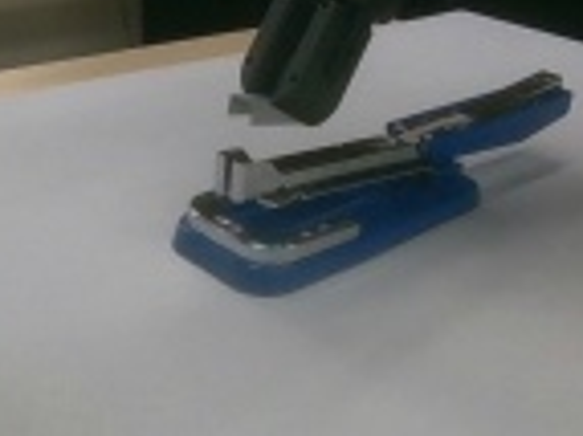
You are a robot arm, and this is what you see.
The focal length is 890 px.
Measured from the camera, the stapler at (348, 205) is 33.5 cm away.
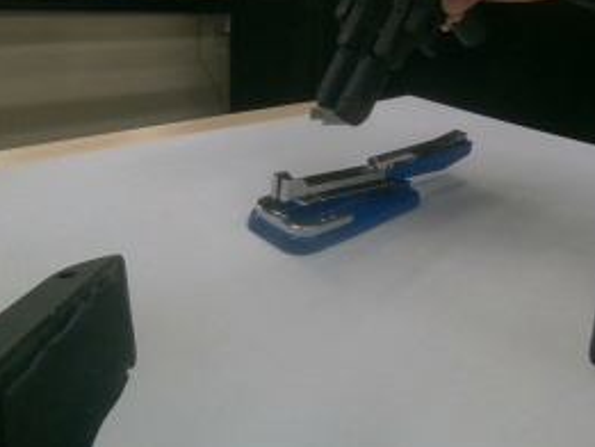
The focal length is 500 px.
Measured from the camera, the spot at pixel (575, 210) is 39.8 cm away.
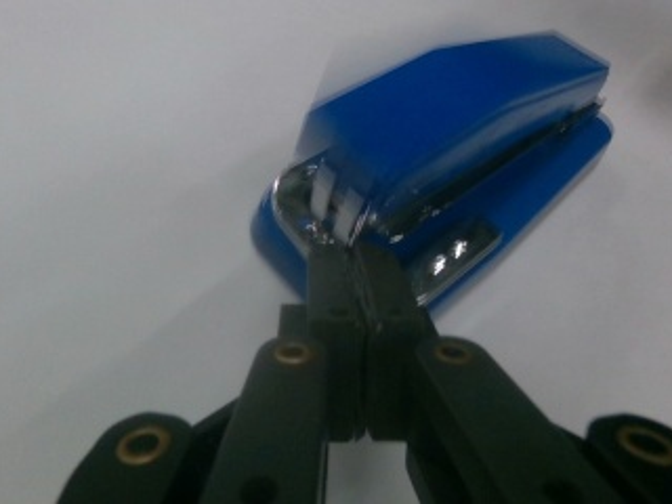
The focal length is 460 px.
Measured from the camera, the spot at pixel (324, 66) is 18.0 cm away.
